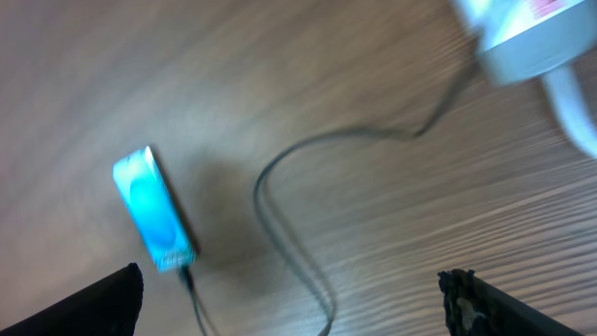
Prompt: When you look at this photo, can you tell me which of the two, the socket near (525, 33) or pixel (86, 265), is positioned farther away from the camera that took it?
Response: pixel (86, 265)

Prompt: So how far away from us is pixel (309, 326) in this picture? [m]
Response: about 0.350 meters

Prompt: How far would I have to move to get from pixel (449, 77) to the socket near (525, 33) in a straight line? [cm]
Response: about 5.7 centimeters

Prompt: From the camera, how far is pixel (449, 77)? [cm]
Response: about 26.2 centimeters

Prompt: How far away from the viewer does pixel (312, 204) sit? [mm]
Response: about 321 millimeters

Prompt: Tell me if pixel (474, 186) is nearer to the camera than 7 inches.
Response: no

